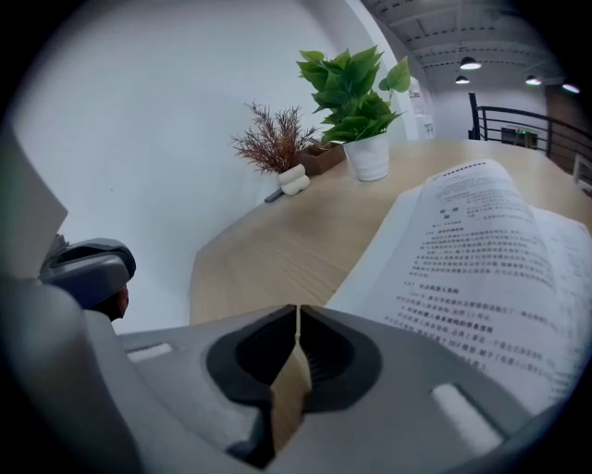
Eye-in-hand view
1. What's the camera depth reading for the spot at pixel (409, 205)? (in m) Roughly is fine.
Close to 0.18 m.
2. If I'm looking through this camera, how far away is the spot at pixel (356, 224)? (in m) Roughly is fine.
The spot at pixel (356, 224) sits about 0.20 m away.
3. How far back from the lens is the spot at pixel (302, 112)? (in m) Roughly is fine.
It's roughly 0.57 m from the lens.
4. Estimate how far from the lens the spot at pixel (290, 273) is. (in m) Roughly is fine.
Its depth is about 0.18 m.
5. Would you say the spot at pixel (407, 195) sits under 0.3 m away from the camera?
yes
